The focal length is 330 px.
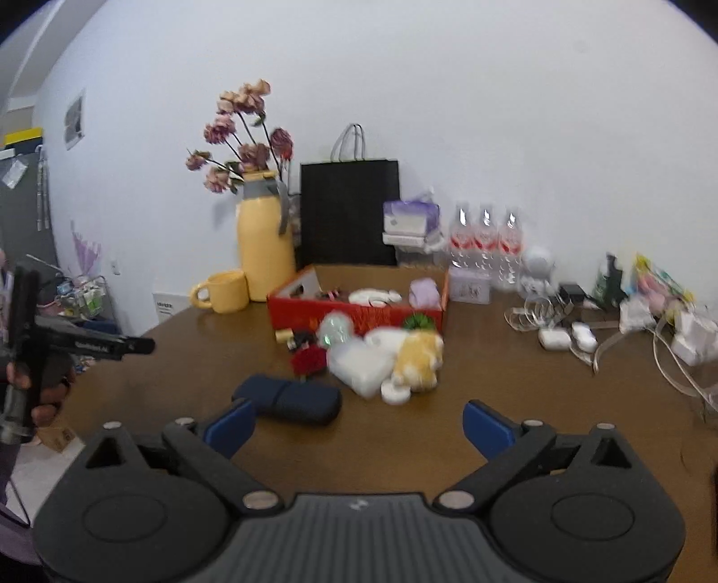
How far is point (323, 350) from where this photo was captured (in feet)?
1.618

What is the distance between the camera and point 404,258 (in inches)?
30.71

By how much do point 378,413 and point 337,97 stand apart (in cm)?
81.5

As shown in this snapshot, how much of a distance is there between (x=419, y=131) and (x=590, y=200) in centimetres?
46.5

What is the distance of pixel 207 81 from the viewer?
0.861 meters

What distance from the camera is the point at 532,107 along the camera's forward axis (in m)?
0.603

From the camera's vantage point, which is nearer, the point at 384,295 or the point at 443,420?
the point at 443,420

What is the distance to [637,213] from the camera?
0.593 metres

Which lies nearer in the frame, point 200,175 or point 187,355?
point 187,355

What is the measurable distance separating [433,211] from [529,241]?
0.266 meters

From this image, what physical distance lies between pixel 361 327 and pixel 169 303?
3.965ft

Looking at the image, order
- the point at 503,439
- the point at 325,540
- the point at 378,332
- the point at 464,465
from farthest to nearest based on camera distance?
the point at 378,332, the point at 464,465, the point at 503,439, the point at 325,540

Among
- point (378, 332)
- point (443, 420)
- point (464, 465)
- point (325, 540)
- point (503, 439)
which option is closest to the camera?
point (325, 540)

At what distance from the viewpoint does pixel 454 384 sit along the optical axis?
46.1cm

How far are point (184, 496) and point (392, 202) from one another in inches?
28.63

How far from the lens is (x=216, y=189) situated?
77.1 centimetres

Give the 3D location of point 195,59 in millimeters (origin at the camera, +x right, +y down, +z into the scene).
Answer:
(-616, -976, 831)

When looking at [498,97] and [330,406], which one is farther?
[498,97]

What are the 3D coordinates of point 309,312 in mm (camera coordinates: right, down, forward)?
(-92, -17, 590)

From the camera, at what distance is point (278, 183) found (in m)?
0.672

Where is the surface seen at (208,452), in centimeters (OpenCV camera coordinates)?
(-3.7, 3.1, 7.0)

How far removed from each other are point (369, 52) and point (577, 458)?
0.971 m

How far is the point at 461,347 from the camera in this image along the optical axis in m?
0.554
